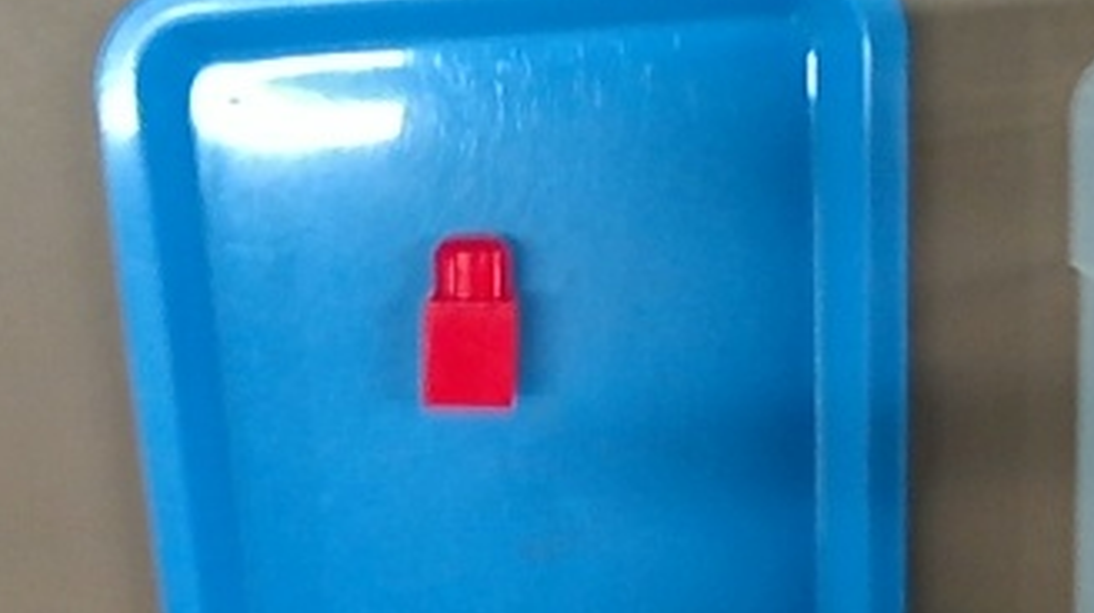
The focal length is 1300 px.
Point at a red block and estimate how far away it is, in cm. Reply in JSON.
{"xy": [471, 321], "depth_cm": 44.1}
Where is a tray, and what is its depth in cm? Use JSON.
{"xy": [161, 464], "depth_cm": 46.2}
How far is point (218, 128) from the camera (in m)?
0.457
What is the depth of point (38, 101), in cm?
45.9
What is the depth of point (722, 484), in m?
0.482
